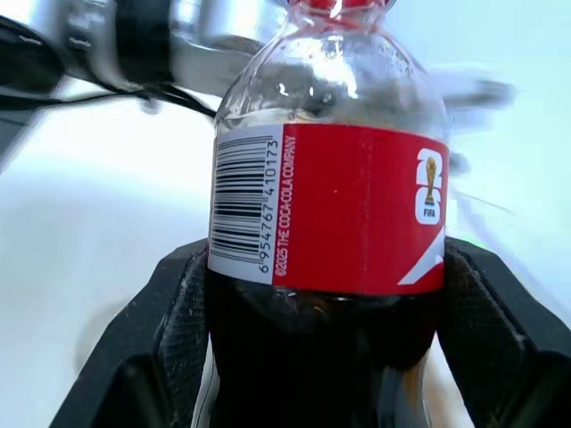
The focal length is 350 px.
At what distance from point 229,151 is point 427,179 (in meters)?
0.04

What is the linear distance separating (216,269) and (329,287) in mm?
26

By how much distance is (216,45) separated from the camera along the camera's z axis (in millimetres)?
189

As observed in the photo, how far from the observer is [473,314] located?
0.234 feet

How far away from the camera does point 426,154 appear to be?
0.238ft

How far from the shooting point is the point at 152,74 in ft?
0.68

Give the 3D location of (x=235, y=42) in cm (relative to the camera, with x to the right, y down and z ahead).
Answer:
(-2.4, -9.1, 18.5)

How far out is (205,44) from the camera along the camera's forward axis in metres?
0.19

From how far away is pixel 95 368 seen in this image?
0.06 metres

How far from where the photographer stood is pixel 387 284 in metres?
0.07

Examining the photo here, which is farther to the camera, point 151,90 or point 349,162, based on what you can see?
point 151,90

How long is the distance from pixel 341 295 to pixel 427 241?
0.02 meters

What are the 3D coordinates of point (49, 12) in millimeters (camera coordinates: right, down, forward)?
(-120, -104, 180)

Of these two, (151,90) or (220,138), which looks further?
(151,90)

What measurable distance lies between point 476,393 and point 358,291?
3.2 centimetres

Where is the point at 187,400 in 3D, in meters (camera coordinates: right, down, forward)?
(-0.019, 0.037, 0.070)

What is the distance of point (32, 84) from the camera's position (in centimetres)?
20.1

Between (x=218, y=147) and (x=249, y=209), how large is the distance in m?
0.02

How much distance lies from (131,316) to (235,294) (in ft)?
0.07

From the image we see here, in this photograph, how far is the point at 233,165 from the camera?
7.6cm

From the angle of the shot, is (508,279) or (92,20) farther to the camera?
(92,20)
